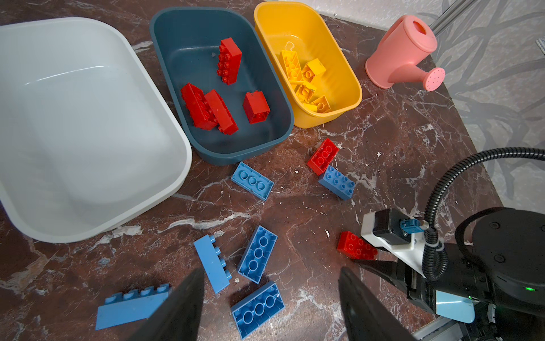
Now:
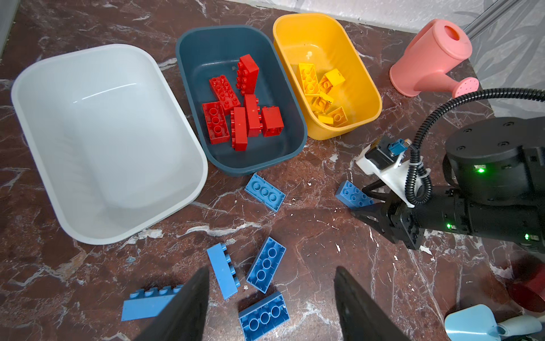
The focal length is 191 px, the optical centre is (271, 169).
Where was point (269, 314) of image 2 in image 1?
[263, 304]
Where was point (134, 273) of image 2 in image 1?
[109, 276]
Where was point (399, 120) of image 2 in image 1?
[376, 109]
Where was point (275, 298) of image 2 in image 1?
[268, 288]
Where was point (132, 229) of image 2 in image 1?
[104, 224]
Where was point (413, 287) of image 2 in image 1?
hidden
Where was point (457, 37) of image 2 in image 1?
[424, 32]
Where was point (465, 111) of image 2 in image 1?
[432, 103]
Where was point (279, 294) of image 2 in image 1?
[272, 284]
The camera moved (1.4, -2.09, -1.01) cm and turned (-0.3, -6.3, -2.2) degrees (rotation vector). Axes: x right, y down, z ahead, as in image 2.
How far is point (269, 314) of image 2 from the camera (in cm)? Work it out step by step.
In image 1: (263, 304)
Lens distortion: small, but non-square pixels can throw off triangulation
Estimated depth: about 26.1 cm
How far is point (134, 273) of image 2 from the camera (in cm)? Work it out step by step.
In image 1: (109, 276)
Lens distortion: small, but non-square pixels can throw off triangulation
Estimated depth: about 25.7 cm
